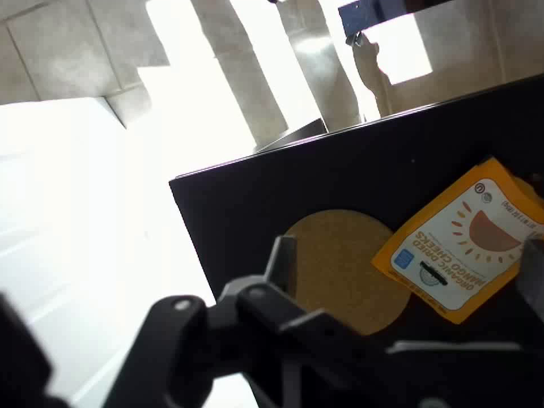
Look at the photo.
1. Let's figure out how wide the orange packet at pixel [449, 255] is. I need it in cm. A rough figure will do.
18 cm wide.
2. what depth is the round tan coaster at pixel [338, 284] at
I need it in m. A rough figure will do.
Approximately 0.53 m.
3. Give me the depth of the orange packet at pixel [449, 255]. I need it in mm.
486 mm or so.
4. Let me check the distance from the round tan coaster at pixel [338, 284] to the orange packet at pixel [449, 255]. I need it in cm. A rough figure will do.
It comes to 14 cm.
